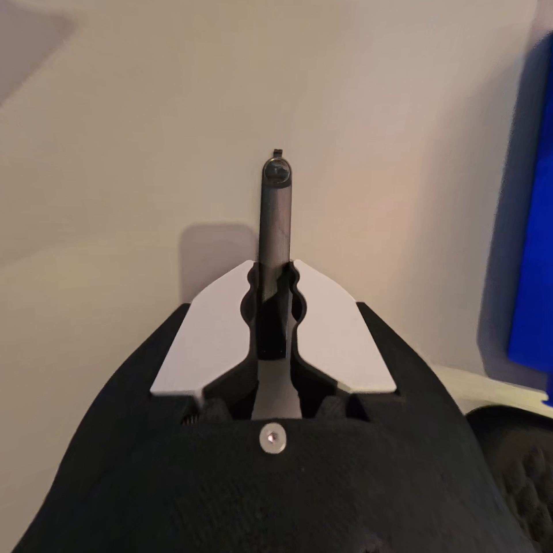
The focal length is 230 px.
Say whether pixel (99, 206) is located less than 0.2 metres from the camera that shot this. yes
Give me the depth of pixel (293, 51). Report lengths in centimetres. It's roughly 16.0 centimetres from the lens.
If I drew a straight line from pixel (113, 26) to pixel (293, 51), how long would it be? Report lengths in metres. About 0.116 metres.
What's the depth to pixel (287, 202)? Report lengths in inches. 5.8 inches or so.
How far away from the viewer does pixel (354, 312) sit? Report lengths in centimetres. 9.0 centimetres.
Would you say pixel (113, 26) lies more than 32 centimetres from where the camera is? no
